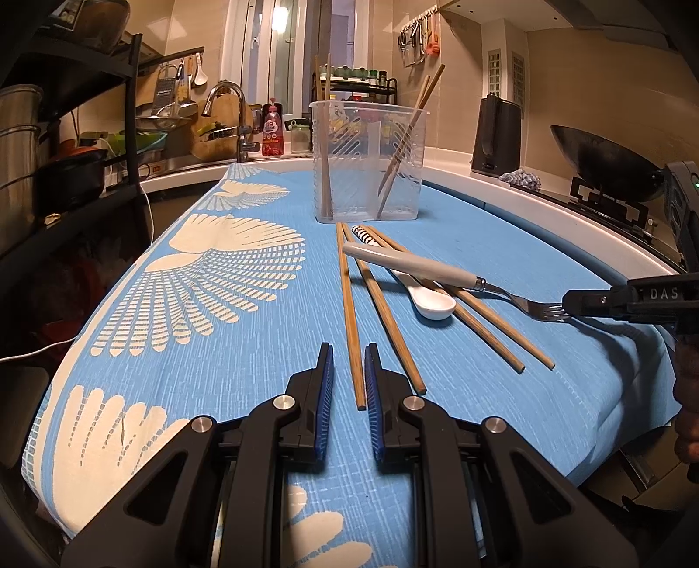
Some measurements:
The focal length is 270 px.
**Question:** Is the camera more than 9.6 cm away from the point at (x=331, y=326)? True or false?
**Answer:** true

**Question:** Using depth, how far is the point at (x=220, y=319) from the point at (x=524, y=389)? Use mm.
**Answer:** I'd say 174 mm.

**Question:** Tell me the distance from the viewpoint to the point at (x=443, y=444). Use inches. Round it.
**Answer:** It's about 2 in away.

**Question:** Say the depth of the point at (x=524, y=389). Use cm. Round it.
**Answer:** Roughly 10 cm.

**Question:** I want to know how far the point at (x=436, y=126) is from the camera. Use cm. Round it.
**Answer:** 86 cm.

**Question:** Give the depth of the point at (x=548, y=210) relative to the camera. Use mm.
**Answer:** I'd say 307 mm.

